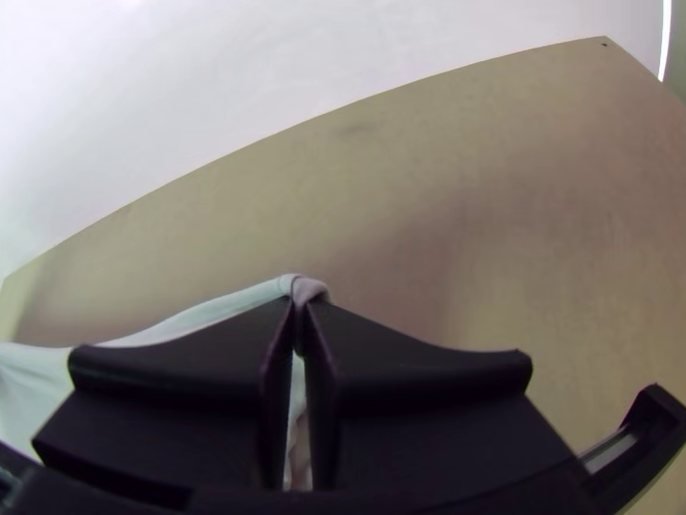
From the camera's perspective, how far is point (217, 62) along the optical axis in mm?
244

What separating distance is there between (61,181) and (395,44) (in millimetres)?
452

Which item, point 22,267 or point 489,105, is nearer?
point 489,105

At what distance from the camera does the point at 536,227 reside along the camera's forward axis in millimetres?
167

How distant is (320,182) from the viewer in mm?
245

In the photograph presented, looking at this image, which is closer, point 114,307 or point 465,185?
point 465,185

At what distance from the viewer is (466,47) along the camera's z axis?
0.840 feet

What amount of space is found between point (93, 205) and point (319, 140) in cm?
34.3

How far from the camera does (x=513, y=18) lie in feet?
0.752

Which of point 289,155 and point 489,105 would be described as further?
point 289,155

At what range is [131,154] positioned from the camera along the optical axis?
0.309 m

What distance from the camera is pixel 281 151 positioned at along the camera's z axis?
0.931 feet

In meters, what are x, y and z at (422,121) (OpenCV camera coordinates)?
(0.066, -0.105, 0.239)

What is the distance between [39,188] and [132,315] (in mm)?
298

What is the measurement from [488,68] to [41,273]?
0.693 m

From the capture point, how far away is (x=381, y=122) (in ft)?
0.838

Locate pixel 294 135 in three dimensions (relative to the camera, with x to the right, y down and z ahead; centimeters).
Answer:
(-4.3, -11.3, 28.8)
